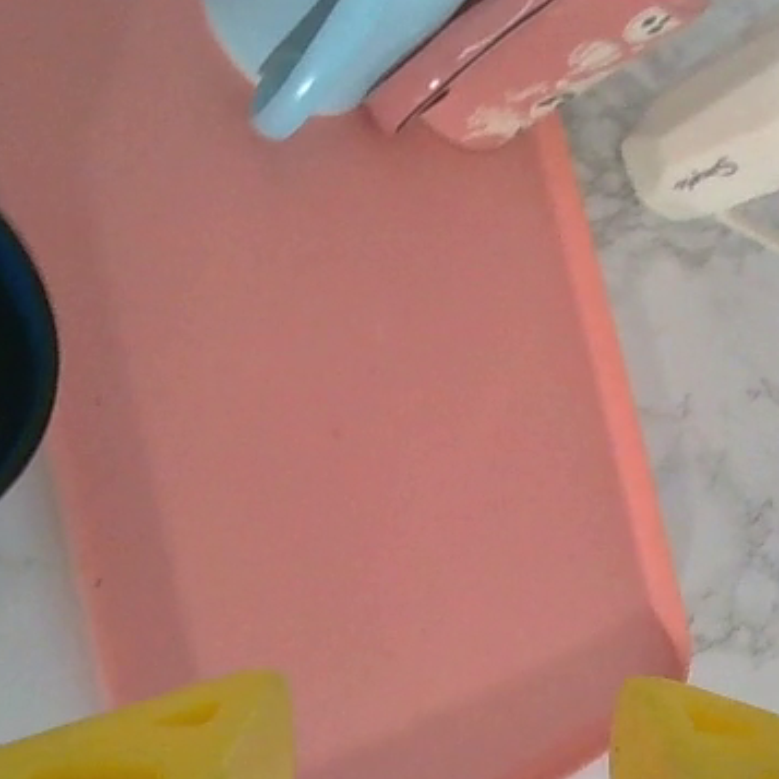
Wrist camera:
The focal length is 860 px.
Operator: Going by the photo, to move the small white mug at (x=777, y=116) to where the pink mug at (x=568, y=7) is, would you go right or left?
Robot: Left
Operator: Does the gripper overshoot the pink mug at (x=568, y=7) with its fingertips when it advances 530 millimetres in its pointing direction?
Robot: Yes
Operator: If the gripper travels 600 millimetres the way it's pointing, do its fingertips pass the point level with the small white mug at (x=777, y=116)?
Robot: Yes
